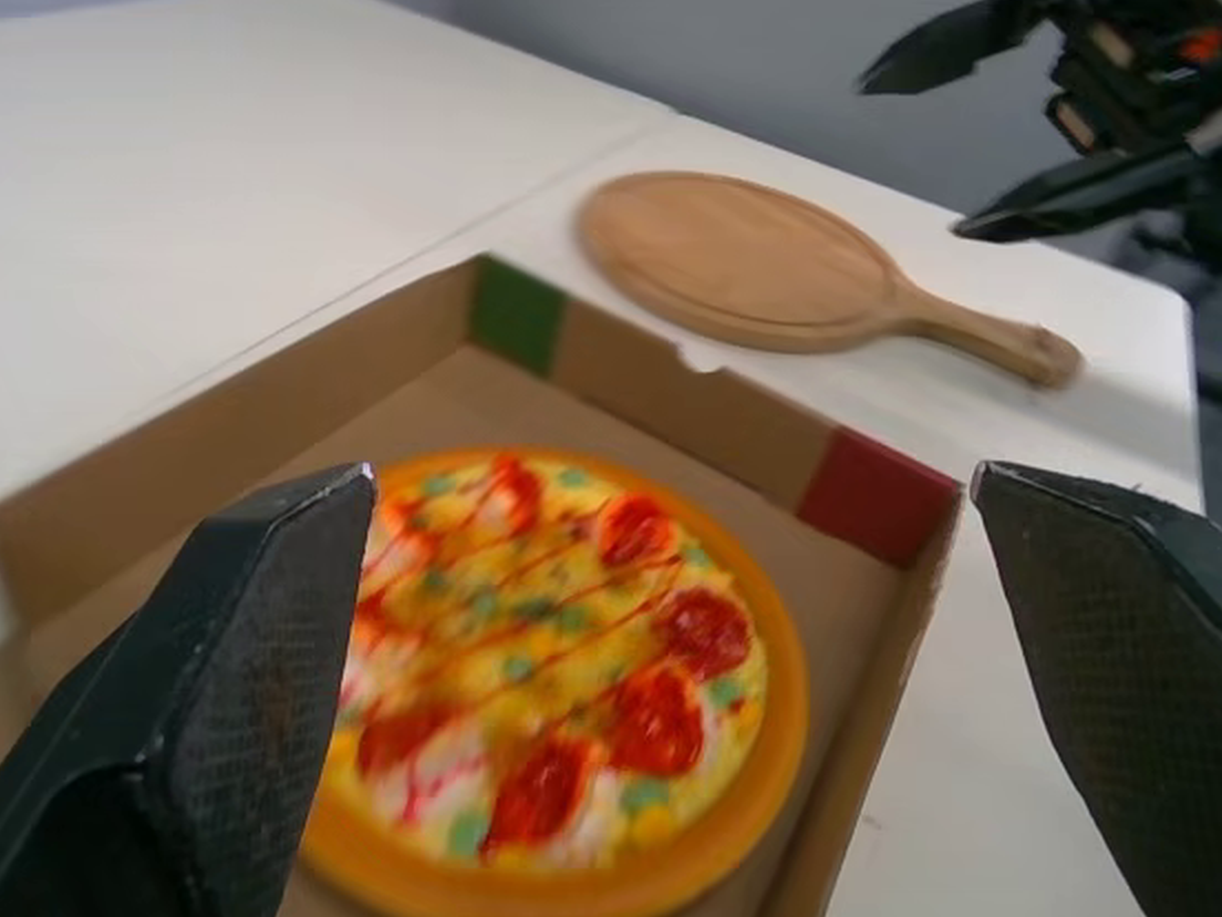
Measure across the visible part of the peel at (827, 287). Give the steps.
Real span ≈ 28.9 cm
Edge pixels: (577, 216), (1083, 361)
Apparent span = √((1083 - 577)² + (361 - 216)²) = 526 px
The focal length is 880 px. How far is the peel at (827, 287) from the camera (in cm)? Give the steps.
Distance from the camera = focal length · real span / apparent span = 880 · 28.9 / 526 = 48.3 cm
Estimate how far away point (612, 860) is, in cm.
20.7
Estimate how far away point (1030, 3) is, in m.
0.33
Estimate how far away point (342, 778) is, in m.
0.21
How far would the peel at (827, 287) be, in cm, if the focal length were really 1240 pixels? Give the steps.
Distance from the camera = focal length · real span / apparent span = 1240 · 28.9 / 526 = 68.1 cm
